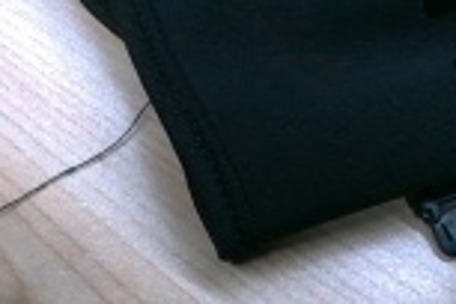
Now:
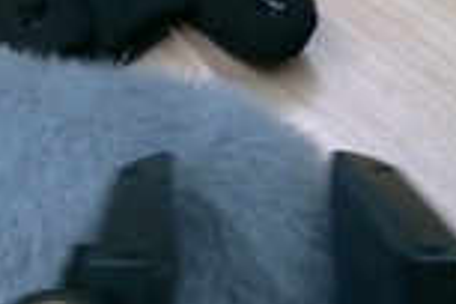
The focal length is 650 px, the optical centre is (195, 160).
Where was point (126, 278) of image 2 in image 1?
on the gripper
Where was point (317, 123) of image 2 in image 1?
out of view
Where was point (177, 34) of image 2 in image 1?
out of view
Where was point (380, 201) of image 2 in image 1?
on the gripper
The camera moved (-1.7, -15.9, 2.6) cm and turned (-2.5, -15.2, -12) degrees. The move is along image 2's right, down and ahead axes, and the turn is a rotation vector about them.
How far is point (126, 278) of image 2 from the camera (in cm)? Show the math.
Match in image 1: it moves with the camera, so can't triangulate
Depth ≈ 7.1 cm
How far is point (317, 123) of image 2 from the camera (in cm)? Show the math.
Match in image 1: out of view, so can't triangulate
Depth ≈ 17.2 cm
